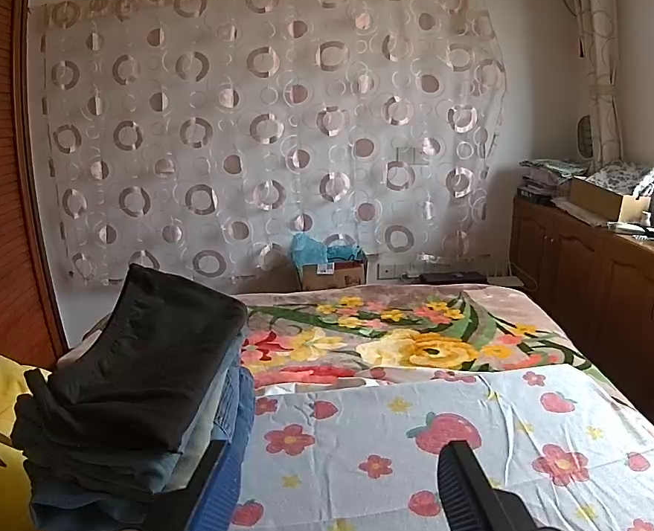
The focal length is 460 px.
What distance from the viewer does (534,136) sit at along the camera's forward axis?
2.202 meters

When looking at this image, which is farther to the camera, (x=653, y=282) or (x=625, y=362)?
(x=625, y=362)

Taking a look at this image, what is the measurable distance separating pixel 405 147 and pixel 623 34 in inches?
51.19

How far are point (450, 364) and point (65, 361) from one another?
1077mm

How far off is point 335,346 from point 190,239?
1173 mm

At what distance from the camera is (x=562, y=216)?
188.4cm

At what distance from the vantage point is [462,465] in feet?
0.315

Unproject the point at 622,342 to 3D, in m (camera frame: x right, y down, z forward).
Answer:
(1.154, 0.262, 1.501)

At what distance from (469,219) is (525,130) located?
588mm

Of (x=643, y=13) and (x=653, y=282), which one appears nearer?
(x=653, y=282)

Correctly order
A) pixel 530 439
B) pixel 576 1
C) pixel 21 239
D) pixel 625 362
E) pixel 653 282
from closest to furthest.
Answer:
1. pixel 530 439
2. pixel 21 239
3. pixel 653 282
4. pixel 625 362
5. pixel 576 1

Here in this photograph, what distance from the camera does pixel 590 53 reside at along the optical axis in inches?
70.73

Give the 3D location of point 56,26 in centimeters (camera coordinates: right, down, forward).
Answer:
(-128.9, -120.9, 170.4)

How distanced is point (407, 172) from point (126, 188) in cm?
134.1

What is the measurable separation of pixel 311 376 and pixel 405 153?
139.6 cm

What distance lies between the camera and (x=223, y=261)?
2.191 metres

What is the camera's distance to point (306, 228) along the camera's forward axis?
221.5 cm

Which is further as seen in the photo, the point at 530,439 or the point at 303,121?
the point at 303,121

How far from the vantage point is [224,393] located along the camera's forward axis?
0.409m

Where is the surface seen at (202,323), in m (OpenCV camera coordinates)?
(-0.127, 0.056, 0.450)

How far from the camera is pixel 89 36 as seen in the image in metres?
1.757

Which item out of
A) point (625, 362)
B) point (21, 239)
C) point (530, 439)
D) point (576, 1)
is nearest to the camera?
point (530, 439)

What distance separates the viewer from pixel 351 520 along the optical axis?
0.359m
